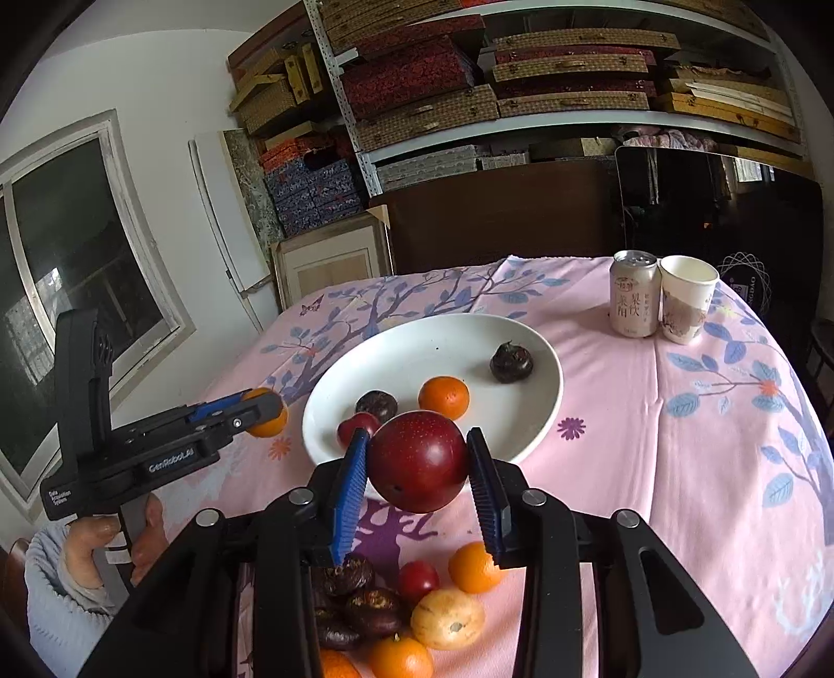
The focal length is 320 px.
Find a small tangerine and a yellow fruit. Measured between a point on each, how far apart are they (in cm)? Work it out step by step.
Small tangerine: pixel (443, 398), depth ≈ 27.7 cm
Yellow fruit: pixel (449, 618), depth ≈ 13.4 cm
Difference across the image ≈ 11.0 cm
Depth difference = 27.7 - 13.4 = 14.3 cm
Distance = √(difference across the image² + depth difference²) = √(11.0² + 14.3²) = 18.0 cm
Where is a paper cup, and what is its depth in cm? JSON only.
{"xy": [687, 298], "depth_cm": 24.2}
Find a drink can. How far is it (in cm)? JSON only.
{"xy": [634, 292], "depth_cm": 28.7}
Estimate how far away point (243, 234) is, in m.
1.307
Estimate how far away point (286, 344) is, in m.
0.549
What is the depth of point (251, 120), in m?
1.105
